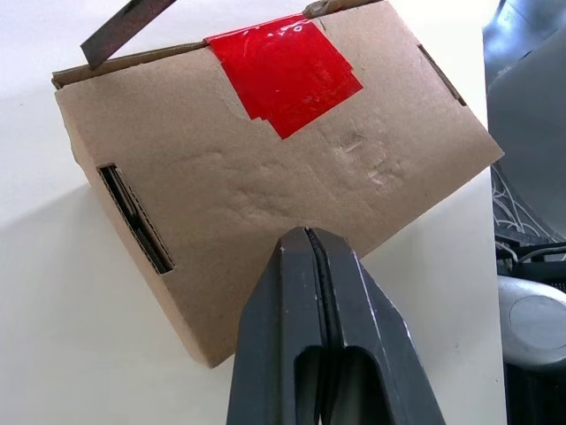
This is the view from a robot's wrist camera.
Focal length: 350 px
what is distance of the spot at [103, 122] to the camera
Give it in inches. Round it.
Depth: 4 inches.

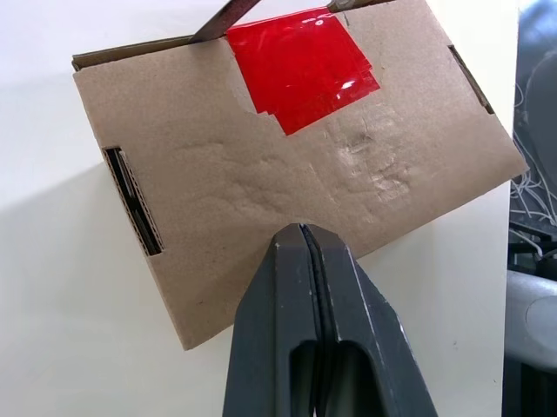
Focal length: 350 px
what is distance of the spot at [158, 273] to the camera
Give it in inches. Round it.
Depth: 4 inches.

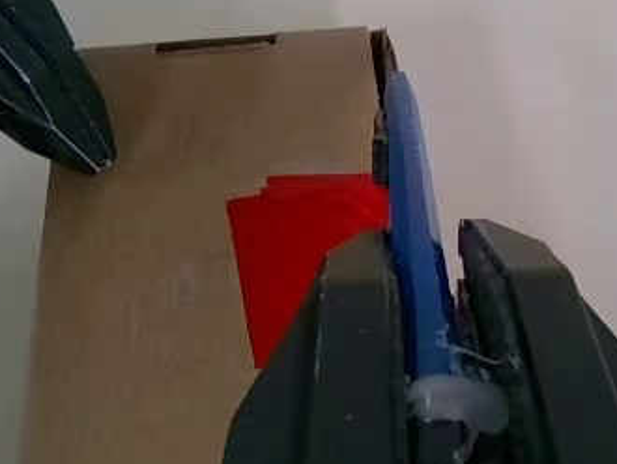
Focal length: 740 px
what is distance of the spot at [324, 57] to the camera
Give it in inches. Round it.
Depth: 7 inches.

